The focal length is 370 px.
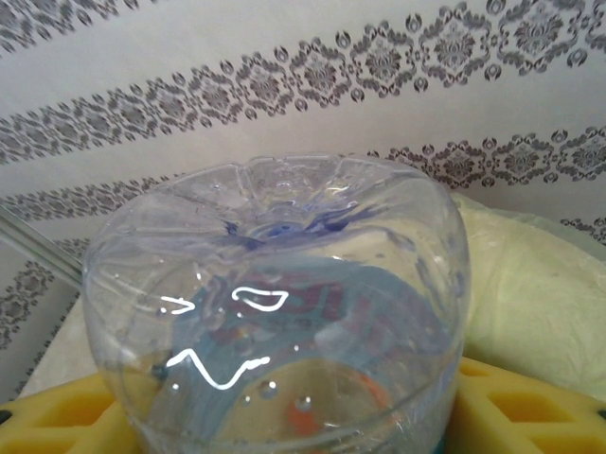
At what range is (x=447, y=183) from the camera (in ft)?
1.392

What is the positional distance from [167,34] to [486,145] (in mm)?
332

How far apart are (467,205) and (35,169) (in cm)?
63.2

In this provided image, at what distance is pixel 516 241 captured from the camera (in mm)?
238

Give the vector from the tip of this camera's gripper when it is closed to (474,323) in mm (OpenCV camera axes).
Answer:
(156, 49, 244)

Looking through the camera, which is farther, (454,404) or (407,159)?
(407,159)

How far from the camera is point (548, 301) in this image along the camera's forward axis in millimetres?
252

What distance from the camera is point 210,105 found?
0.410 metres

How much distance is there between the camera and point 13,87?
0.451 meters

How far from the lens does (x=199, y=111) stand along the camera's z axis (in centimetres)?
42.0

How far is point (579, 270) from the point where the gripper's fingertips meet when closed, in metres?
0.201

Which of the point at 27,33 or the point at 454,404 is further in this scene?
the point at 27,33

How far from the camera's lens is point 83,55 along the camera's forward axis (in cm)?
39.2

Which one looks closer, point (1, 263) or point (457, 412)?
point (457, 412)

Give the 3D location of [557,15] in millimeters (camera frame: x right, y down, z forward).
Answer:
(189, -160, 274)

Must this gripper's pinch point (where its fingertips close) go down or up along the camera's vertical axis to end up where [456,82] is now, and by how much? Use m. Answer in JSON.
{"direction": "up", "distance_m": 0.168}

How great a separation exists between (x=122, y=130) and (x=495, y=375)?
50.2 centimetres

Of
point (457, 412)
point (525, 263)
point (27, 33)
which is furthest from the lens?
point (27, 33)

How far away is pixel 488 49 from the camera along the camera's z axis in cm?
30.3

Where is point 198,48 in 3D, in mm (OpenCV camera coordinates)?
(-102, -177, 358)

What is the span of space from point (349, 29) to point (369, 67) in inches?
1.49

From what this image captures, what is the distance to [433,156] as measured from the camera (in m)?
0.400

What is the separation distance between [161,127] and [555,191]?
1.502ft

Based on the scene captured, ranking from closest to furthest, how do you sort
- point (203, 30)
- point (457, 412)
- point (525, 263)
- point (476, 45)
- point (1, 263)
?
point (457, 412)
point (525, 263)
point (476, 45)
point (203, 30)
point (1, 263)

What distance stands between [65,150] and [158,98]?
8.25 inches

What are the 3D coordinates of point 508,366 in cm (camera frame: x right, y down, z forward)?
(19.3, 12.7, 34.6)

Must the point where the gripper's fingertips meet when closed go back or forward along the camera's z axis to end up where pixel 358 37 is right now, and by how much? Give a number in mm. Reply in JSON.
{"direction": "forward", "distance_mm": 225}
